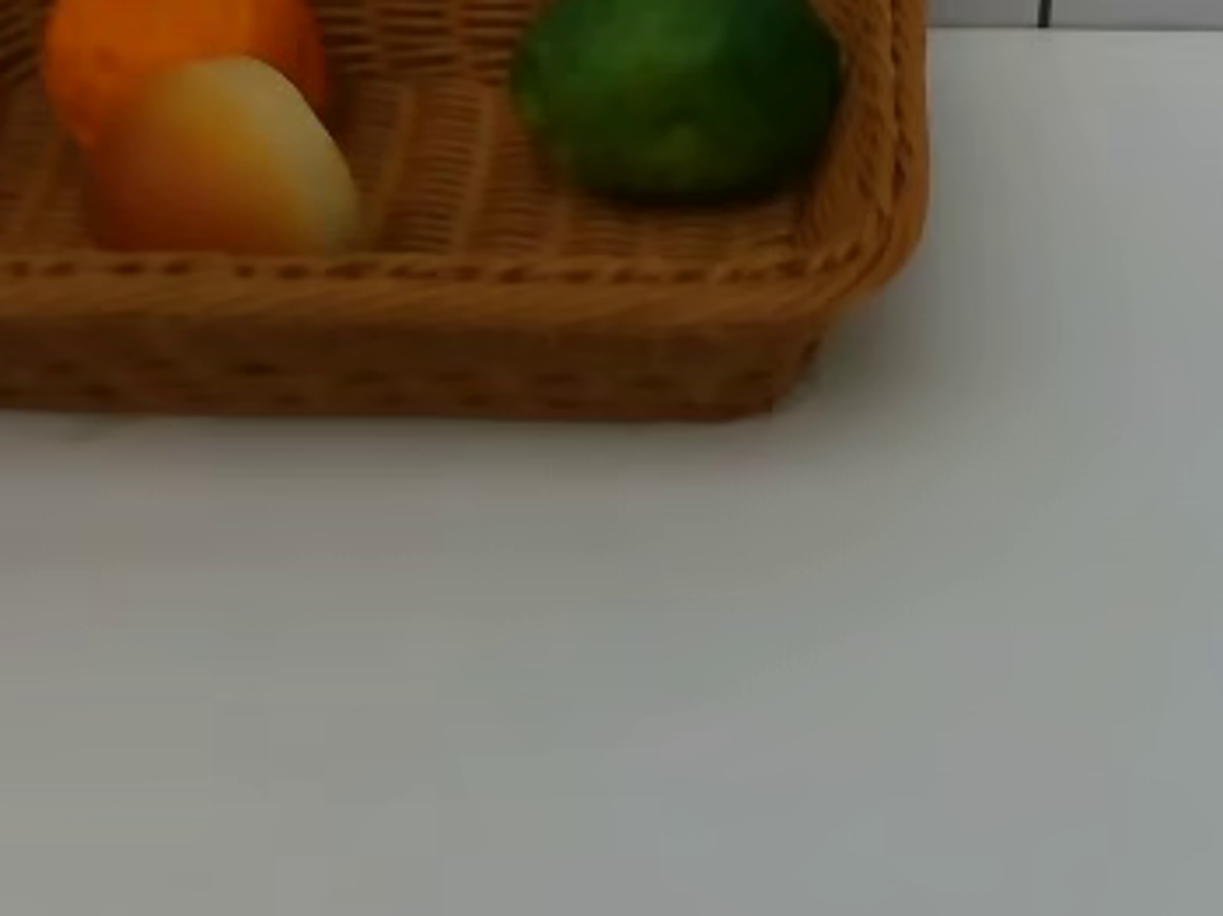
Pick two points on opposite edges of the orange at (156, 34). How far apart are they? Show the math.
True size ≈ 6.8 cm
Edges: (44, 50), (310, 13)
Apparent size = √((310 - 44)² + (50 - 13)²) = 269 px
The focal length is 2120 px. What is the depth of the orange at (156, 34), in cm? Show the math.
Distance from the camera = focal length · true size / apparent size = 2120 · 6.8 / 269 = 53.6 cm
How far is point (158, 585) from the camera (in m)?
0.50
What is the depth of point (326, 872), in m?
0.45
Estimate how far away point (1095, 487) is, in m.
0.53
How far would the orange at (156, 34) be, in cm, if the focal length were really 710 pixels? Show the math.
Distance from the camera = focal length · true size / apparent size = 710 · 6.8 / 269 = 17.9 cm
